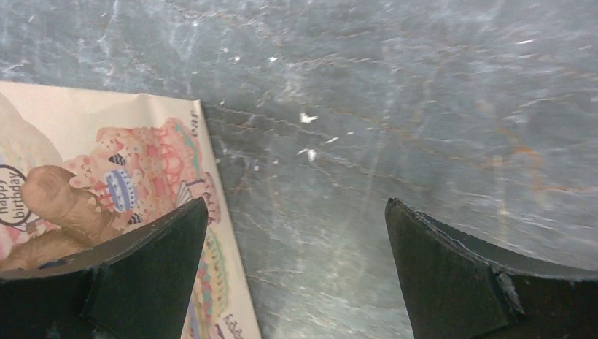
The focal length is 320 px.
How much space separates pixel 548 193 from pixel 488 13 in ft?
0.370

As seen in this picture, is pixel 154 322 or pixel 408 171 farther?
pixel 408 171

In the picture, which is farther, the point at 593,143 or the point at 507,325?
the point at 593,143

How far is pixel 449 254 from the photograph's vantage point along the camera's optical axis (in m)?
0.087

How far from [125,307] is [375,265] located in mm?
177

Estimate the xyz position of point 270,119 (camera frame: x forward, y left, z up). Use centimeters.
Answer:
(22.3, 2.0, 3.5)

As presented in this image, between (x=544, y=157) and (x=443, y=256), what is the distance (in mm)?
146

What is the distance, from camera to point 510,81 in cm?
18.4

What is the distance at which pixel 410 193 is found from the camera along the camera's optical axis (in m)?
0.209

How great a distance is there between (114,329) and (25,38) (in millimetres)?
301

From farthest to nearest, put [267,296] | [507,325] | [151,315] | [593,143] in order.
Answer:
1. [267,296]
2. [593,143]
3. [151,315]
4. [507,325]

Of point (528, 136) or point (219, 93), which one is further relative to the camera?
point (219, 93)

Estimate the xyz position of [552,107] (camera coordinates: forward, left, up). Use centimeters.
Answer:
(18.1, -14.7, 3.6)

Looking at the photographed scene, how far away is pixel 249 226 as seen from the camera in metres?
0.242

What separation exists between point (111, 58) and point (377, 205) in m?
0.232

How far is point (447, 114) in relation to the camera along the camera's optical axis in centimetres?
19.5

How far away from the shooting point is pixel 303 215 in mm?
230

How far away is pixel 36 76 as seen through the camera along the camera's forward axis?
265 millimetres

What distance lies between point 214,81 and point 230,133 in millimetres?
39

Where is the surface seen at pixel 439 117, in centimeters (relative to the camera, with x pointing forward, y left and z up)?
(19.7, -8.8, 3.3)

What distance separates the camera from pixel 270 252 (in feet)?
0.791

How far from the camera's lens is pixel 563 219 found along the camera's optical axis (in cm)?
19.0

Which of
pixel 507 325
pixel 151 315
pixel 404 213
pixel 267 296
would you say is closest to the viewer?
pixel 507 325
